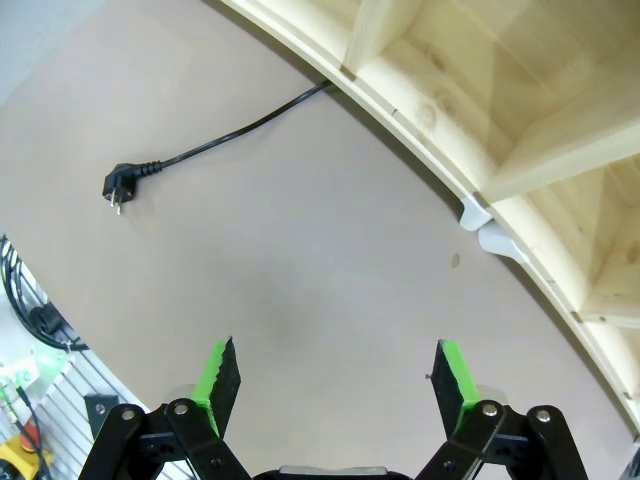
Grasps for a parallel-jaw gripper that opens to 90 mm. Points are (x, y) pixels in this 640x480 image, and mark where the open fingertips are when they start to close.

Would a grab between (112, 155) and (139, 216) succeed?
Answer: Yes

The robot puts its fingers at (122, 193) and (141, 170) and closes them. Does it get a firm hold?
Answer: No

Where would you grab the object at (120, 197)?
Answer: [[104, 164], [150, 203]]

